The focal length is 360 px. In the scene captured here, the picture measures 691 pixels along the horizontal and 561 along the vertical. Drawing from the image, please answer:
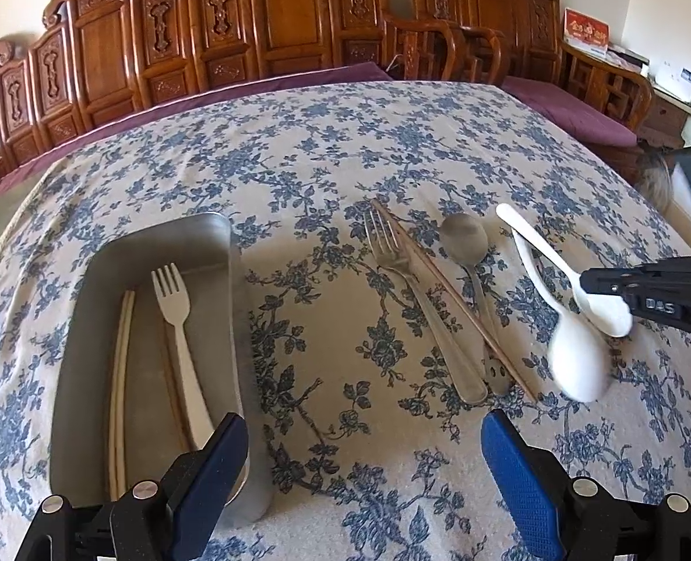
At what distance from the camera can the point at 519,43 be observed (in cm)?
115.1

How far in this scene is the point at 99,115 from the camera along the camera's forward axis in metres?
1.025

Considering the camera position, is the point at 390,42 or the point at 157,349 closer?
the point at 157,349

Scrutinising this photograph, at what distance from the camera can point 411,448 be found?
0.609 feet

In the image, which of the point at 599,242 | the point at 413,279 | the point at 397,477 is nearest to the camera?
the point at 397,477

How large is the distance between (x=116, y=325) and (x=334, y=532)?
22.3 cm

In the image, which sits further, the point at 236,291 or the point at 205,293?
the point at 205,293

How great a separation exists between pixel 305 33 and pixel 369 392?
50.83 inches

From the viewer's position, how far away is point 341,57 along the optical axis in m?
1.133

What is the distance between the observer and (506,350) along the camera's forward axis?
22.8 cm

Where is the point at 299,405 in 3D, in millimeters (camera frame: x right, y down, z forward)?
(-28, 75, 207)

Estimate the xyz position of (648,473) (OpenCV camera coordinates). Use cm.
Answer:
(20.7, 12.5, 15.1)

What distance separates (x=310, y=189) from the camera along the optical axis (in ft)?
1.204

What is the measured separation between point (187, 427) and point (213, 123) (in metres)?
0.508

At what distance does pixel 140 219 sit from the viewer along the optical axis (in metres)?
0.353

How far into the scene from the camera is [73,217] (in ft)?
1.250

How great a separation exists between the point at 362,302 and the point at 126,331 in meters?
0.186

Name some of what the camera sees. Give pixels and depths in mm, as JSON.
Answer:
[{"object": "pale fork", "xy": [177, 322], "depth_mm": 246}, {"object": "steel spoon", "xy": [466, 243], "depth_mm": 290}, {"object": "steel fork", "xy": [443, 337], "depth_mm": 234}, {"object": "desk", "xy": [309, 159], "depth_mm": 413}, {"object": "metal tray", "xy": [87, 334], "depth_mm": 203}, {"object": "white plastic spoon", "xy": [559, 258], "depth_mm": 264}]
